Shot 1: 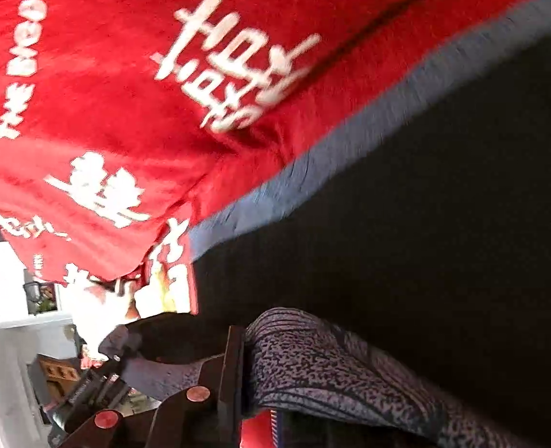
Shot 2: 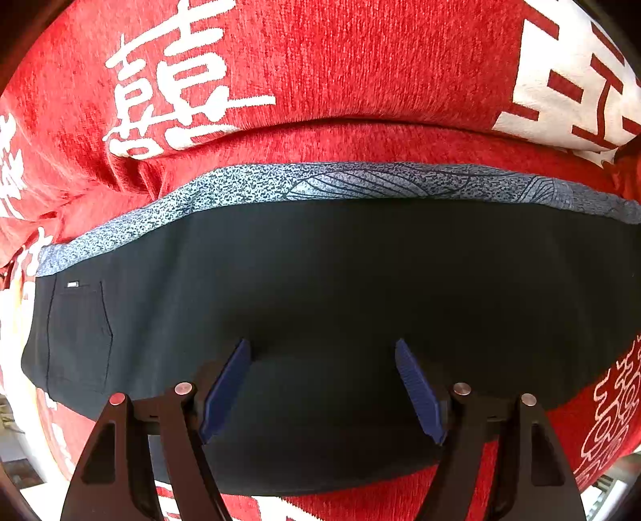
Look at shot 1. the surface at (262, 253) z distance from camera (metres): 0.339
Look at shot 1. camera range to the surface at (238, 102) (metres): 0.287
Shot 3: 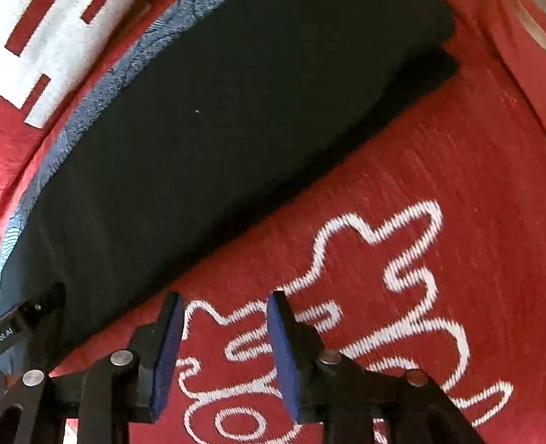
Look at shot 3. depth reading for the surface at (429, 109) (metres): 0.110
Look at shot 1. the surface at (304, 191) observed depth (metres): 0.288
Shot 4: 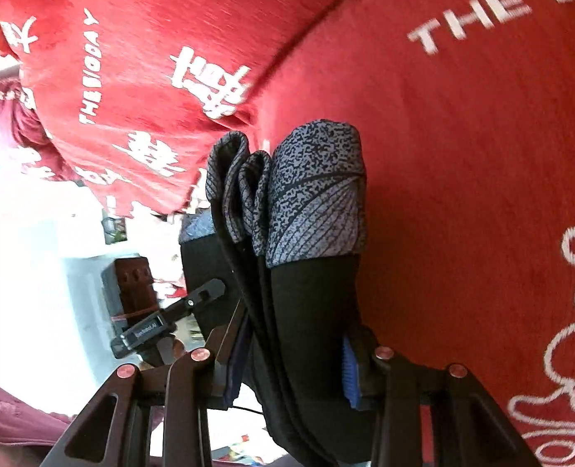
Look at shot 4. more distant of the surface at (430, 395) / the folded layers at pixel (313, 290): folded layers at pixel (313, 290)
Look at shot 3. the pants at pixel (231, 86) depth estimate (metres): 0.142
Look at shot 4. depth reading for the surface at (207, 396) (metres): 0.064
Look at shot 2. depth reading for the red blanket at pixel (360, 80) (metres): 0.128
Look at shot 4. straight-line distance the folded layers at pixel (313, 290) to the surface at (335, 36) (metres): 0.252
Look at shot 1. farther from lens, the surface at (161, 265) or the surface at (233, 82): surface at (161, 265)
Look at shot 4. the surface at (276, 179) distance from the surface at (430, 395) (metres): 0.102
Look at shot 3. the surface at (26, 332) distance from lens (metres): 0.144
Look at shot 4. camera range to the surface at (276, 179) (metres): 0.107
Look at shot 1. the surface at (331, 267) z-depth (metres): 0.249
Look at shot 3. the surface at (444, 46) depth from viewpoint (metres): 0.104
